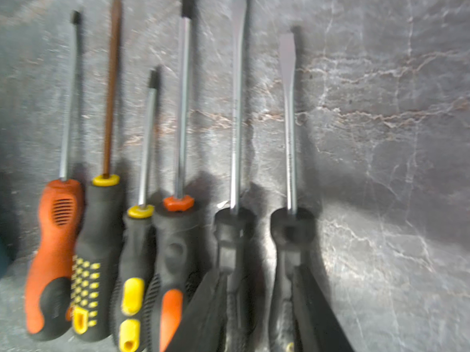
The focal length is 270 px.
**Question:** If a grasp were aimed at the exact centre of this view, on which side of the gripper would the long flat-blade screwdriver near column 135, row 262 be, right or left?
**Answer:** left

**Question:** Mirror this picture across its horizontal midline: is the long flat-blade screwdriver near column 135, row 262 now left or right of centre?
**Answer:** left

